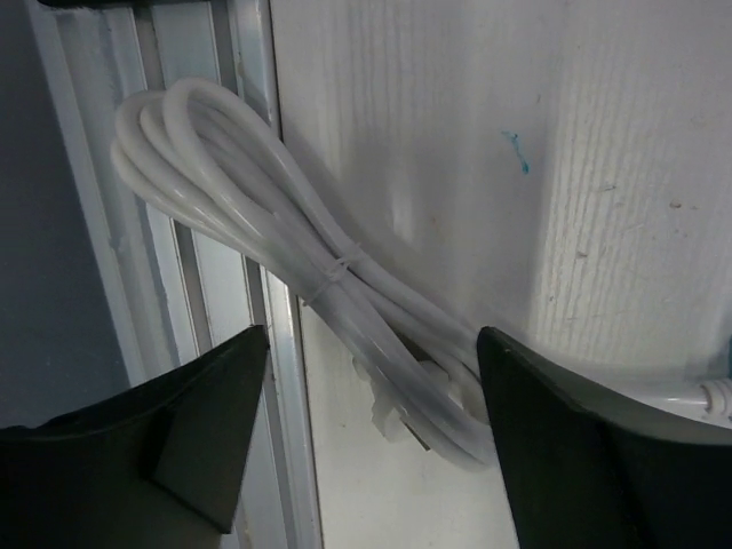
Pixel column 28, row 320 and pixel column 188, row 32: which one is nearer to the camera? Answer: The nearer one is pixel column 188, row 32.
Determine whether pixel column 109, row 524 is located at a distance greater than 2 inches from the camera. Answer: yes
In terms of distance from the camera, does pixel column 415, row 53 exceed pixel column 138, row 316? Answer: no
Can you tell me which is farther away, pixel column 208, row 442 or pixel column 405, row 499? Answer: Probably pixel column 405, row 499.
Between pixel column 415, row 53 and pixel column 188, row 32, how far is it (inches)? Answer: My estimate is 3.1 inches.
